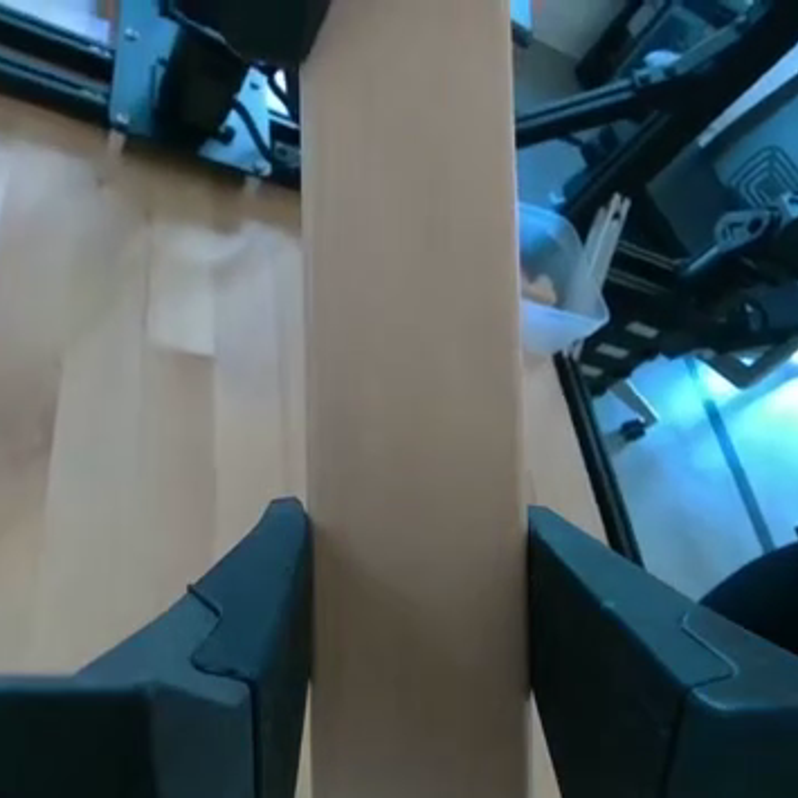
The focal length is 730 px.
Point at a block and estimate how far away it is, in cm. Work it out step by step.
Pixel: (412, 268)
Endpoints: (307, 407), (520, 402)
Size in pixels = √((520 − 307)² + (407 − 402)²) = 213 px
Actual size ≈ 3.0 cm
Distance = focal length × actual size / size in pixels = 730 × 3.0 / 213 = 10.3 cm
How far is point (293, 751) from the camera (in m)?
0.08
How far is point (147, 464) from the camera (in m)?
0.43
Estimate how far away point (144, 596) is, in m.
0.39
